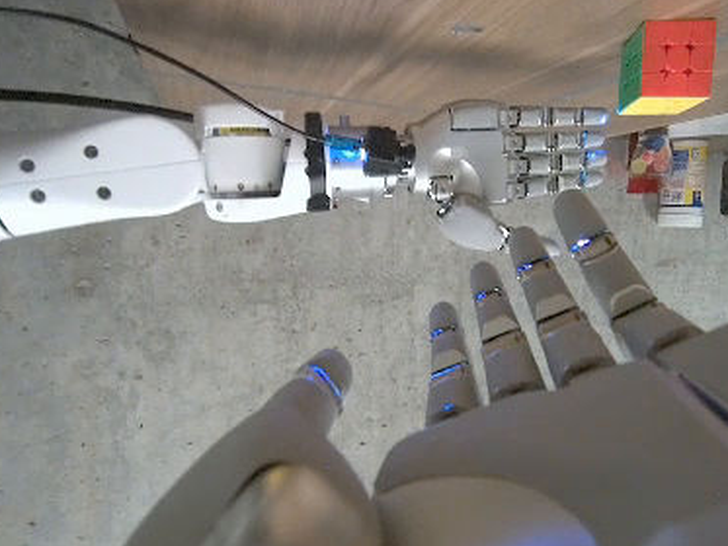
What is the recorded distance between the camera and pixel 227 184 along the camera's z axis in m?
0.347

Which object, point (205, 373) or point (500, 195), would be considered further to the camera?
point (205, 373)

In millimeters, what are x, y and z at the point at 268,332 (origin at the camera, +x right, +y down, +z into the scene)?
(-165, 99, 810)

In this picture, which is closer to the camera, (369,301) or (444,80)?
(444,80)

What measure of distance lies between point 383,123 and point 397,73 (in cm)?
26.3

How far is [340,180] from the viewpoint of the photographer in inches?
14.79

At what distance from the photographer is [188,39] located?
1.454 feet

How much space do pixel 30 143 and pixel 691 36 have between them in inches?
18.80

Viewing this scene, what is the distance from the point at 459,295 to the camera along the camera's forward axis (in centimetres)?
90.4

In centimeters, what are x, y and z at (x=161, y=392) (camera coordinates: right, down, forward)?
(-33.2, 18.6, 77.7)

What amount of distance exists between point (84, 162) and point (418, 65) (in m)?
0.312

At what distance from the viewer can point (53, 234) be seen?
2.382ft

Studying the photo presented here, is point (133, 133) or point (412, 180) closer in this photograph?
point (133, 133)

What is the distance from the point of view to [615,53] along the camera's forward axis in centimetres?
38.5

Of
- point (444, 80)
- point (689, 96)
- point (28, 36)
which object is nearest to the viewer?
point (689, 96)

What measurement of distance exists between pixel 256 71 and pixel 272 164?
0.224 metres

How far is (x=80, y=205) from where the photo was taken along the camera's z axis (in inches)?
12.80

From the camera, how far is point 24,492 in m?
0.745

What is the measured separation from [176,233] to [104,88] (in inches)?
8.94

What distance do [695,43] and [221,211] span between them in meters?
0.392

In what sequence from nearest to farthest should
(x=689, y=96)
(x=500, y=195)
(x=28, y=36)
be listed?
(x=689, y=96)
(x=500, y=195)
(x=28, y=36)

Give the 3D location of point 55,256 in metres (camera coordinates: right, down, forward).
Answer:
(-0.456, -0.022, 0.728)

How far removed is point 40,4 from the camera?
72.6 cm
